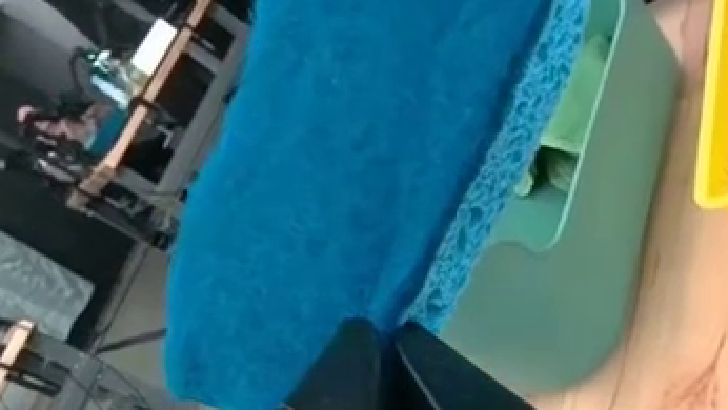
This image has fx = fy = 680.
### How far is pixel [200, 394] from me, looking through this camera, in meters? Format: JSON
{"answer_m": 0.123}

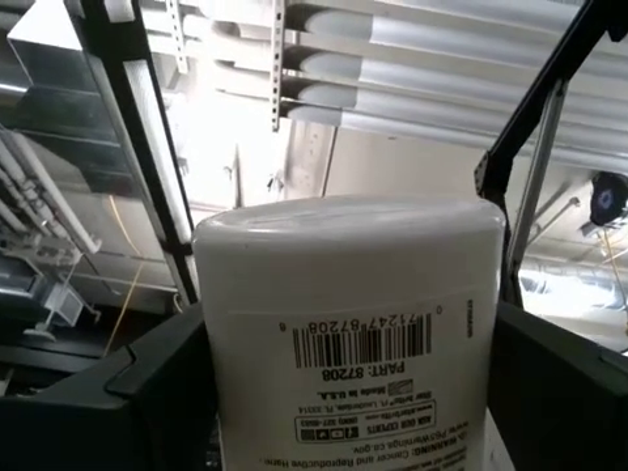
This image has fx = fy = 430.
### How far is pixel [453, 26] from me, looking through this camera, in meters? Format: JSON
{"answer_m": 1.545}

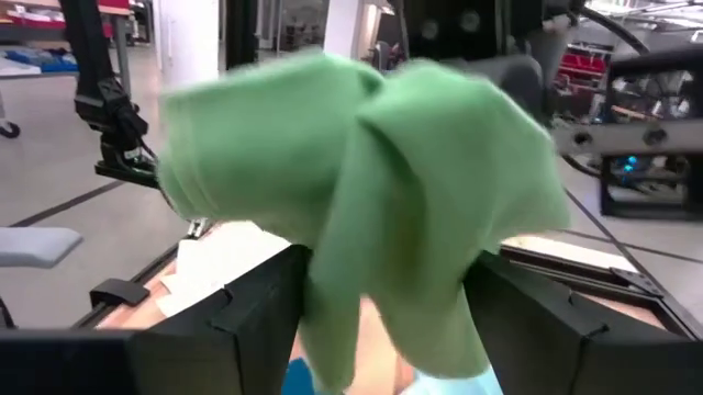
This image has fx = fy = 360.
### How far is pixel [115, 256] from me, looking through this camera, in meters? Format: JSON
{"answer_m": 1.698}

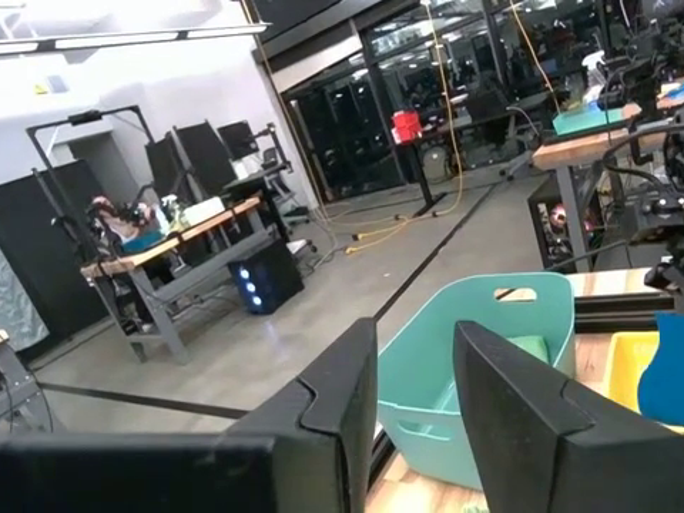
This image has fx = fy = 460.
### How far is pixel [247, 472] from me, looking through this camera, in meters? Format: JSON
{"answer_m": 0.035}

